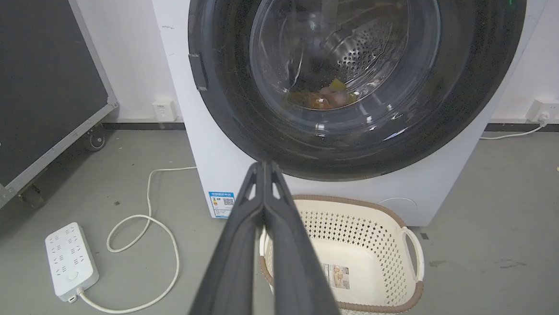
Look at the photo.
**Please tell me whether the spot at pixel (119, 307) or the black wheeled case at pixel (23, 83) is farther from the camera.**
The black wheeled case at pixel (23, 83) is the farther one.

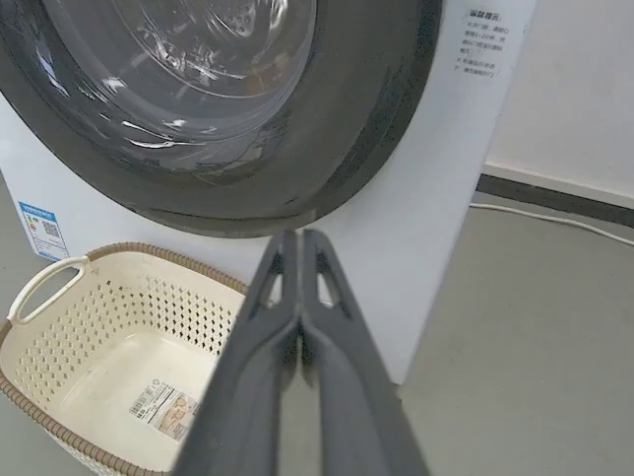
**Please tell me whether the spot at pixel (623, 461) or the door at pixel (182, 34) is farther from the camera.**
The spot at pixel (623, 461) is the farther one.

